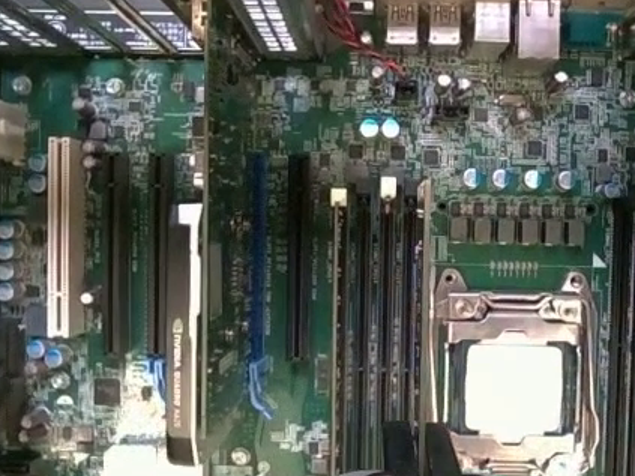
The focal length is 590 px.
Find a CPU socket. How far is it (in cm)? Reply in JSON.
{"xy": [514, 394], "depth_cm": 25.9}
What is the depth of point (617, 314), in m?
0.26
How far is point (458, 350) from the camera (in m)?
0.26
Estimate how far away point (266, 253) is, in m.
0.26
